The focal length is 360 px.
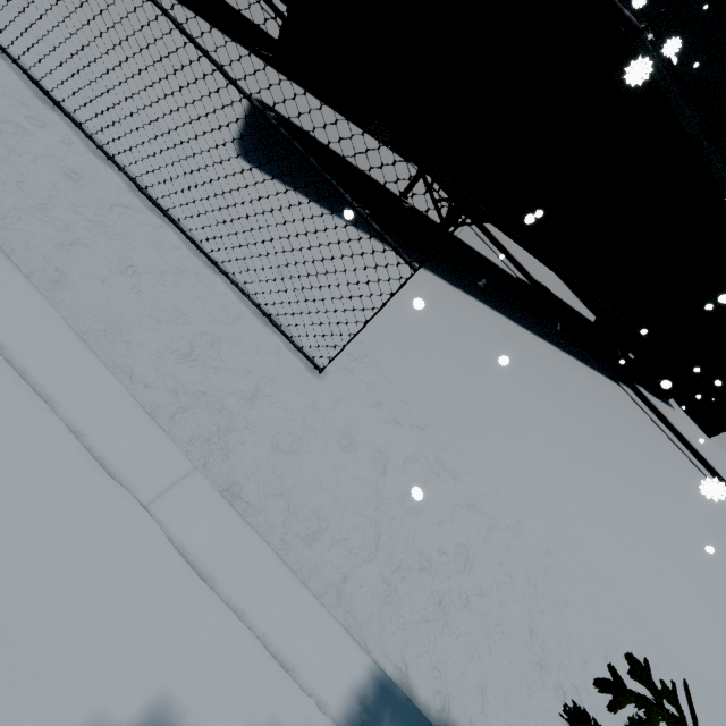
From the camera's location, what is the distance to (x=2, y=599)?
1.48m

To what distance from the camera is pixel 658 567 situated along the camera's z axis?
5.71 metres

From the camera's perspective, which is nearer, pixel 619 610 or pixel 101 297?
pixel 101 297

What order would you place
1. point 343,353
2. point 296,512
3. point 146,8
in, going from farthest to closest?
point 146,8 > point 343,353 > point 296,512

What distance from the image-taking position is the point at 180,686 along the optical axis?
1.64 metres

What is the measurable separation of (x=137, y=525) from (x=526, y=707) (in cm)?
317

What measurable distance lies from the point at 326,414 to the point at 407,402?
1229mm

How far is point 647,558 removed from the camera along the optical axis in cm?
566

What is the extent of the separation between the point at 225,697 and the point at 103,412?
1.57 m

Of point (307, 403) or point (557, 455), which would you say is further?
point (557, 455)

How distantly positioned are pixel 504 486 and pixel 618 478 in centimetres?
393

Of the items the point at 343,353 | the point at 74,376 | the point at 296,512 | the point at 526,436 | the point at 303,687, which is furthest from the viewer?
the point at 526,436

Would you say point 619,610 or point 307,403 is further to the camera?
point 619,610

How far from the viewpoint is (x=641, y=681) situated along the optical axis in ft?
4.15

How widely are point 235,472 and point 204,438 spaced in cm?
32

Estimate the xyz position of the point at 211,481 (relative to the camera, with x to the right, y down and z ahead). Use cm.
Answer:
(-99, 77, 237)

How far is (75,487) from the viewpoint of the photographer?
5.97 feet

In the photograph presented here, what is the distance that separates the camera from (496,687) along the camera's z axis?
8.98ft

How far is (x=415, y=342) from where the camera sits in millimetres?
5195

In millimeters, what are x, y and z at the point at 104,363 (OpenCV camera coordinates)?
(-1590, 3, 2236)

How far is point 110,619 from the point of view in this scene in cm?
163

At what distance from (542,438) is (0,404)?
6.29 meters

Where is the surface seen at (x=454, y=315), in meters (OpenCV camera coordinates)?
(1.65, -0.85, 6.55)
